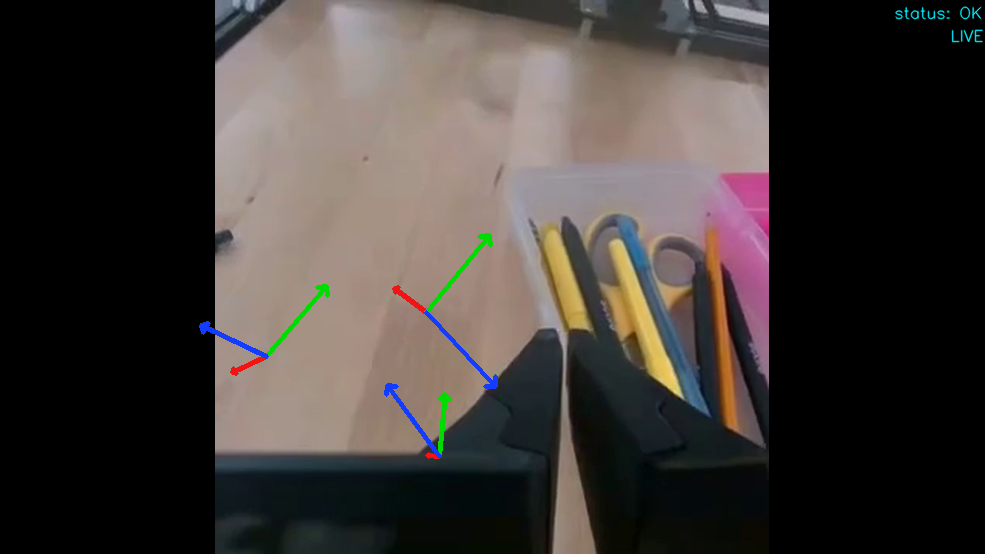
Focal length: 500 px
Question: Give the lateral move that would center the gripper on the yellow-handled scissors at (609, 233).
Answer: Should be 1.7 in right.

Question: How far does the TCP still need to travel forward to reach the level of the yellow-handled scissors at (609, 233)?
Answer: Around 7.7 in to go.

